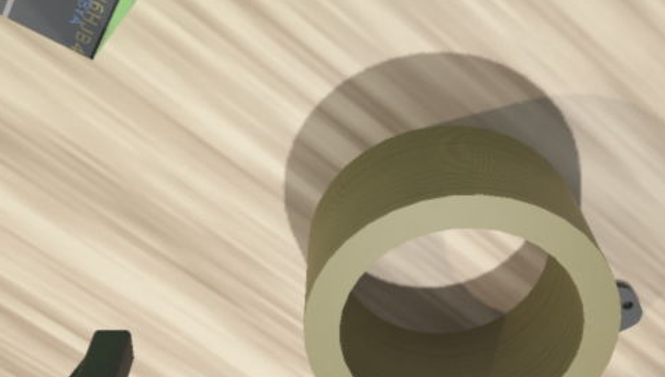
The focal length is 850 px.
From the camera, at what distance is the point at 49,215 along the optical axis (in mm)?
302

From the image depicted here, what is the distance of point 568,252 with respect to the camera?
252 mm

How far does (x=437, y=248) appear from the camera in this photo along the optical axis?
1.012 ft

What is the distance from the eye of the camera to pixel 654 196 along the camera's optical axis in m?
0.298

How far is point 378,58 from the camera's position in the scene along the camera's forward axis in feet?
0.899

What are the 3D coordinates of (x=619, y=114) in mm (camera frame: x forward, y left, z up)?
(283, -96, 25)

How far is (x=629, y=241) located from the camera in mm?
307

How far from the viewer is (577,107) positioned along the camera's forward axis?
0.282 metres

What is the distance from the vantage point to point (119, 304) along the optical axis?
1.053ft

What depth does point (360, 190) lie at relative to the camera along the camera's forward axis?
10.57 inches
